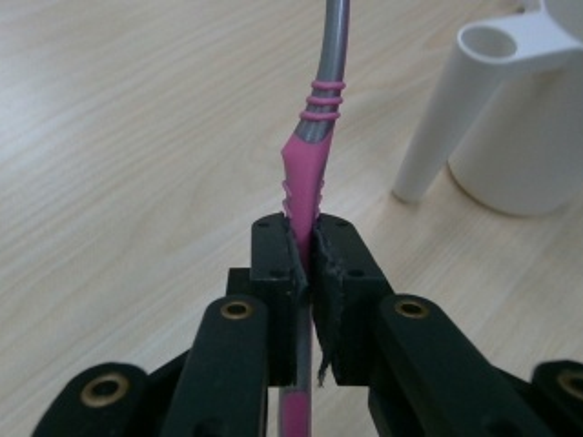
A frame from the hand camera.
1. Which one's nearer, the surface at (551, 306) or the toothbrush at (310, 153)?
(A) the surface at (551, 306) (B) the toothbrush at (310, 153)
B
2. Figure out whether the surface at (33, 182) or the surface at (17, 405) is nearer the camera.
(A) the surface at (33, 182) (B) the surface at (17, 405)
B
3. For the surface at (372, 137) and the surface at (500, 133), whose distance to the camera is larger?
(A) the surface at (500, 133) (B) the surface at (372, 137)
B
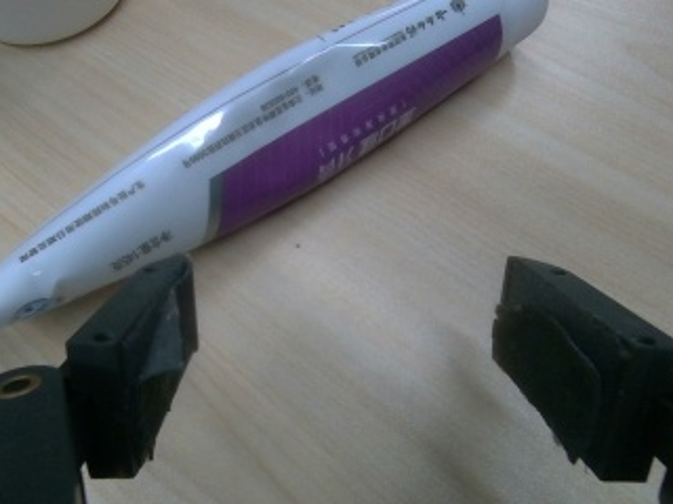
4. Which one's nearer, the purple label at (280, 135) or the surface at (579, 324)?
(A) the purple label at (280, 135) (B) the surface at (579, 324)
B
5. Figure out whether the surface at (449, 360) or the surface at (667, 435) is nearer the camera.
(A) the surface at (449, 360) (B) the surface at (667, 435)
B
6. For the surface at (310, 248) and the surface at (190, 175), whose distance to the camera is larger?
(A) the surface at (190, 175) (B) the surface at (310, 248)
B
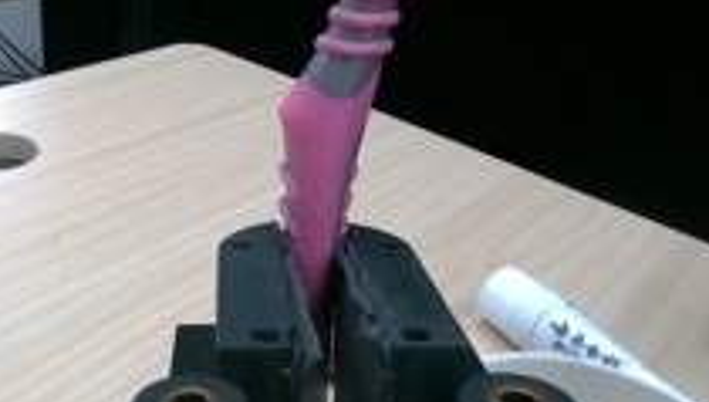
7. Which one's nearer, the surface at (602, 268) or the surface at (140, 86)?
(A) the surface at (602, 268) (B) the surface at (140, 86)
A
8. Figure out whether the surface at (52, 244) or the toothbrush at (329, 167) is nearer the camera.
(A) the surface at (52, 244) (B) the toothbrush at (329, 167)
B
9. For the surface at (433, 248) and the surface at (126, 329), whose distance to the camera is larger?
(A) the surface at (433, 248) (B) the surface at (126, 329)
A
